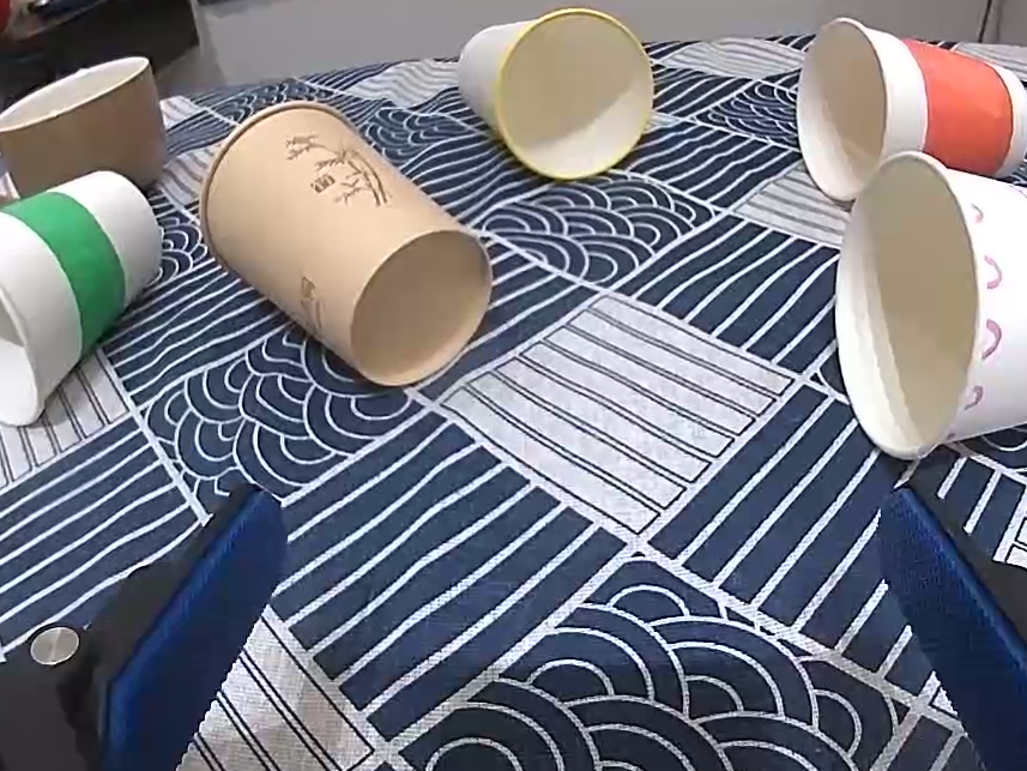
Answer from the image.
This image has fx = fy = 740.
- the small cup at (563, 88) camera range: 0.310m
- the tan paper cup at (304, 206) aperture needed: 0.052m
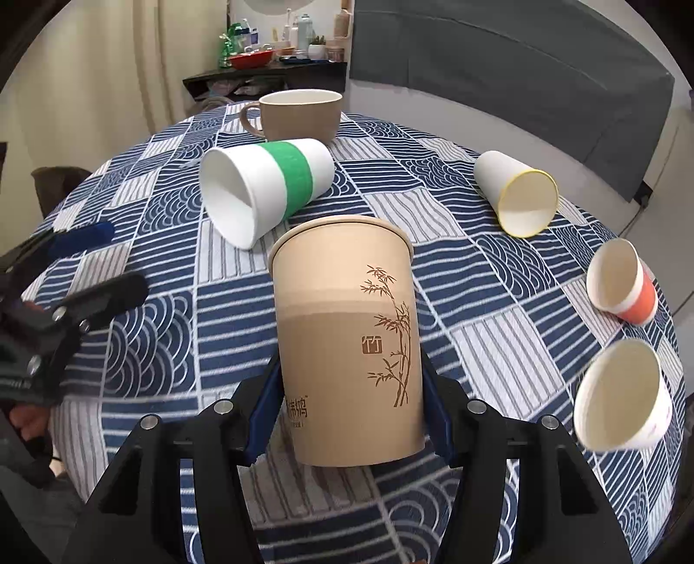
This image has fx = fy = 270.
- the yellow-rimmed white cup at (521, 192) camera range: 0.193m
